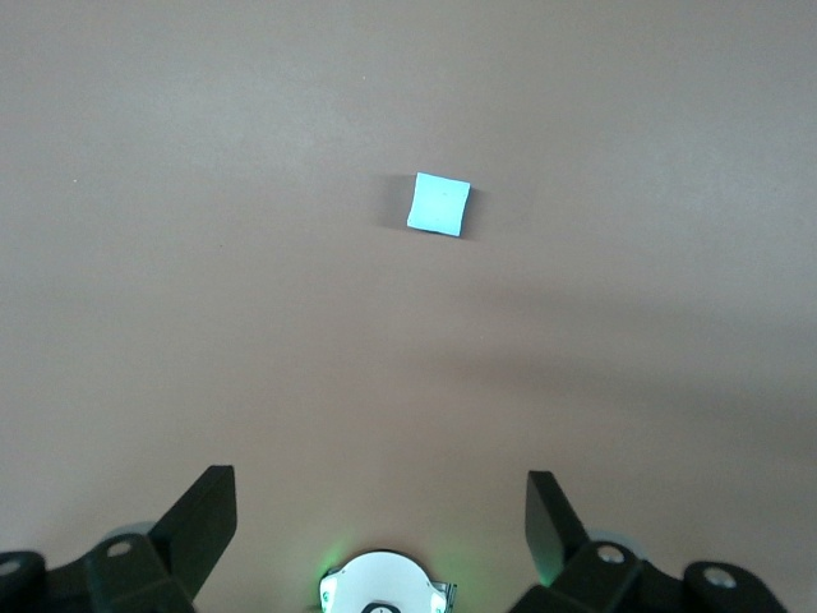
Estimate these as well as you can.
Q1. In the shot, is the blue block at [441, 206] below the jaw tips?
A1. No.

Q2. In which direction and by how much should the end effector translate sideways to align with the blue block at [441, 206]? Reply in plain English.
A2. Best guess: 41 mm to the right.

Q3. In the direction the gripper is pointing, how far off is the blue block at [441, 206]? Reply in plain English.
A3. About 403 mm.

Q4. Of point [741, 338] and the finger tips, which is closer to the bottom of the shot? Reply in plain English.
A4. The finger tips are nearer the bottom of the shot than point [741, 338].

